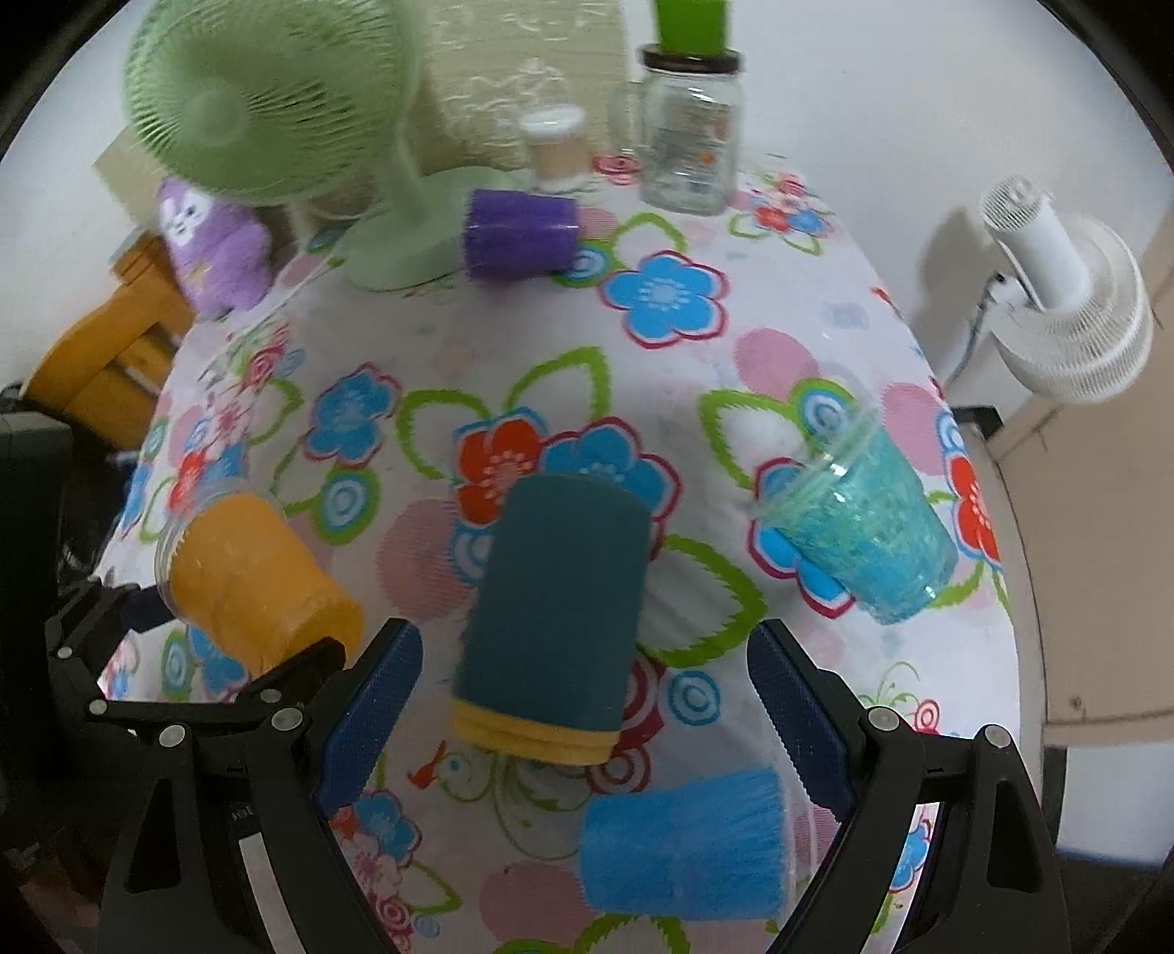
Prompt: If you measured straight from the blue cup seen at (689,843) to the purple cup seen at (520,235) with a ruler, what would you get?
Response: Around 12.5 inches

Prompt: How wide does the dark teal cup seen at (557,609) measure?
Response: Around 2.5 inches

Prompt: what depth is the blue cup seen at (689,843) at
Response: Around 4.5 inches

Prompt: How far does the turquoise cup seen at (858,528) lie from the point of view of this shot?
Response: Around 5.8 inches

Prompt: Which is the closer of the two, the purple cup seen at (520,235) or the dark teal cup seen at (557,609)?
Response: The dark teal cup

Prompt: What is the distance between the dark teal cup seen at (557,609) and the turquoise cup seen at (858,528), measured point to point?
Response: Around 4.6 inches

